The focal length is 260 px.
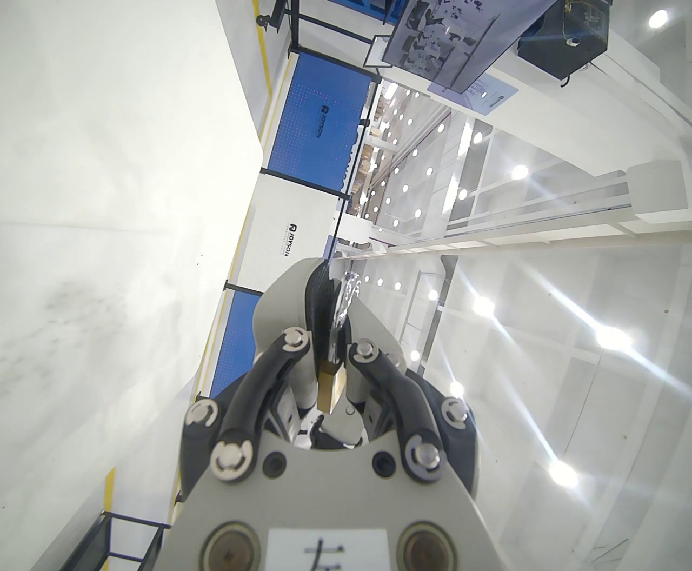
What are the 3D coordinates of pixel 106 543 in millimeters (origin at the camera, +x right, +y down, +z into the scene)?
(-1562, 1740, 1522)

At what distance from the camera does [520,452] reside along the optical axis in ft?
19.650

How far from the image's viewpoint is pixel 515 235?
19.812ft

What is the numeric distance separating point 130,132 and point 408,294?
30.225ft

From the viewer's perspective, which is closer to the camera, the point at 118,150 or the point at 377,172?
the point at 118,150

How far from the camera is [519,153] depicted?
20.240 ft

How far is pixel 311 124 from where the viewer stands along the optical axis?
3070 millimetres

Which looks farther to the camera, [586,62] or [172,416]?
[172,416]

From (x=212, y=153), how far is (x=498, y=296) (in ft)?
26.454

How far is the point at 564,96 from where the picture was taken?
2.228m

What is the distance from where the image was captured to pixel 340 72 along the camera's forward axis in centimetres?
301.7

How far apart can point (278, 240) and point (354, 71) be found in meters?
2.255

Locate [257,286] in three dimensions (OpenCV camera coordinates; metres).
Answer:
(-1.021, 0.003, 3.335)

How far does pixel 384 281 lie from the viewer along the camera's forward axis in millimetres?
10051

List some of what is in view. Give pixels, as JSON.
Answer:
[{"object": "padlock", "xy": [330, 386]}]

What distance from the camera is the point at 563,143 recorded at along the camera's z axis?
297.7cm

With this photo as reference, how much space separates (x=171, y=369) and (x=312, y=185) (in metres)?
3.055

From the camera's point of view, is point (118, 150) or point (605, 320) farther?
point (605, 320)
